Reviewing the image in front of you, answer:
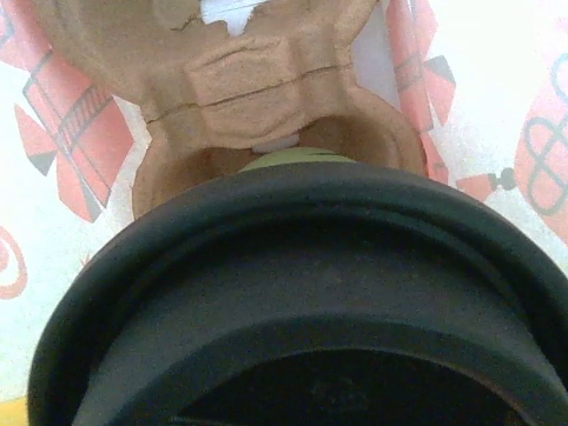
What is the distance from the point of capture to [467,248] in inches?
2.45

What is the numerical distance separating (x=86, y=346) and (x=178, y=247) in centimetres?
2.0

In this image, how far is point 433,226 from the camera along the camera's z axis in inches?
2.40

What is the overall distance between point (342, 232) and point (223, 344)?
0.021 m

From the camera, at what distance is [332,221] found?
6.1 centimetres

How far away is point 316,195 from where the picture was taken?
0.189ft

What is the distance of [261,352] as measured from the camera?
4.8 centimetres

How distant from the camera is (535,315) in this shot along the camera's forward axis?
6.5 cm

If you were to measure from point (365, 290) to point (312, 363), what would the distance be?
0.045 feet

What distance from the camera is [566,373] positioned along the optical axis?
6.6cm

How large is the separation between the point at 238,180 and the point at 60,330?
0.102ft

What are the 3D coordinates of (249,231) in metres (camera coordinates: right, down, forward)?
(-0.004, 0.002, 0.061)

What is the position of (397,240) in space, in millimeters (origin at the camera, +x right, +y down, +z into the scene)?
(15, 4, 60)

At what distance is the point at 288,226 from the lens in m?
0.061

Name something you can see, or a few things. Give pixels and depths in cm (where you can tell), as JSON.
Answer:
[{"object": "brown cardboard cup carrier", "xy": [257, 59]}, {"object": "takeout coffee", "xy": [316, 341], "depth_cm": 4.8}]
